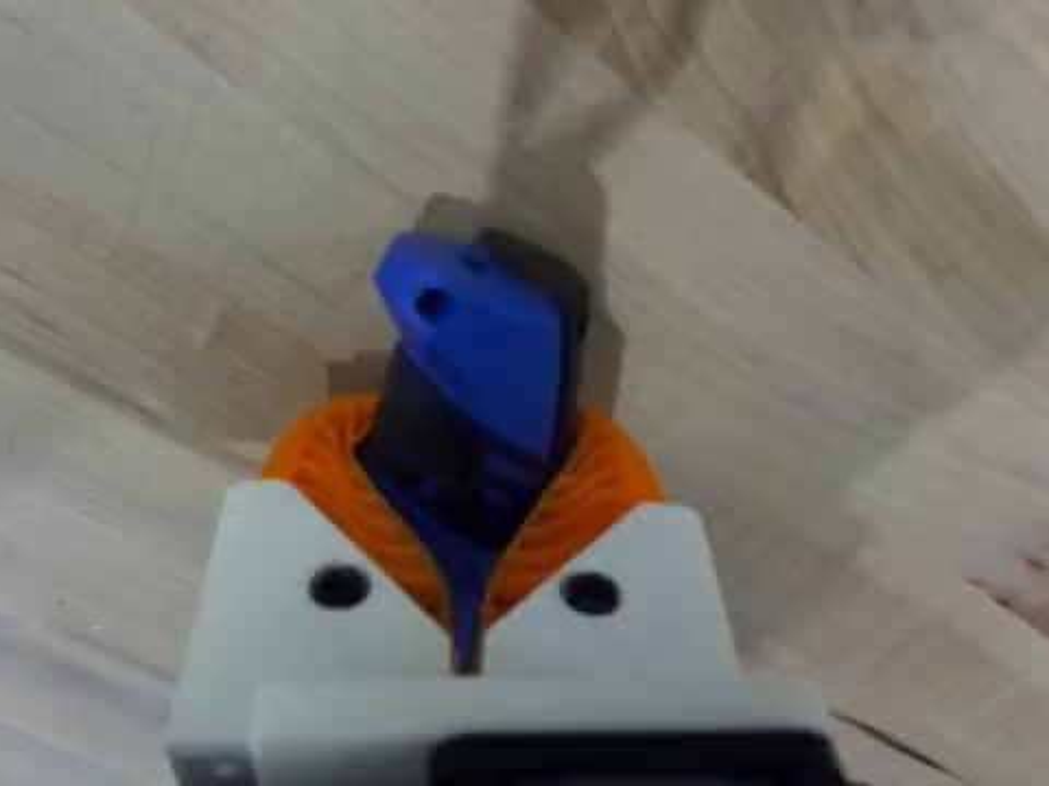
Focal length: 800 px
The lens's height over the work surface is 17 centimetres.
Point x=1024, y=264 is 0 centimetres above the work surface.
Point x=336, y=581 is 9 centimetres above the work surface.
